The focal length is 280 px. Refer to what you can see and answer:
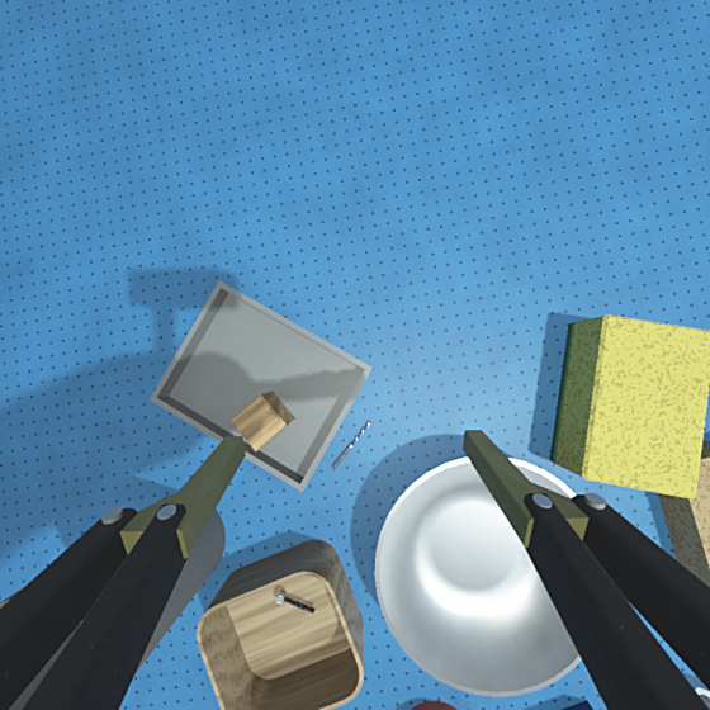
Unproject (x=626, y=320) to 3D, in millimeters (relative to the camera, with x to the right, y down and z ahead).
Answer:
(185, -24, 189)

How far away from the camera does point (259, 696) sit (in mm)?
206

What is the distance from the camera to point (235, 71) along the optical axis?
0.809 ft

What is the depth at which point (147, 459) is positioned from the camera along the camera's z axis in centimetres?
23.3

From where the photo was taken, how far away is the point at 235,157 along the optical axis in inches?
9.56

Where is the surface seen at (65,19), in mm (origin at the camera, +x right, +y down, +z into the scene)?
(-267, -309, 256)

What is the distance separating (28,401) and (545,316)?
0.443 metres

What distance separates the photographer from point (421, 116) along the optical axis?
23.8 cm

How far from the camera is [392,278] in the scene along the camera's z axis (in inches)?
9.15

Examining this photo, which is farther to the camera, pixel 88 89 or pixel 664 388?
pixel 88 89

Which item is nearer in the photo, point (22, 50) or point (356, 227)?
point (356, 227)

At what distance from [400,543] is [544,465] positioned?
129 mm

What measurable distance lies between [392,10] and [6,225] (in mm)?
391

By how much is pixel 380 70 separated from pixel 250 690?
0.510 metres

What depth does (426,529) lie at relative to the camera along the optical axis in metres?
0.217

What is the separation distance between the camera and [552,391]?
0.223 metres
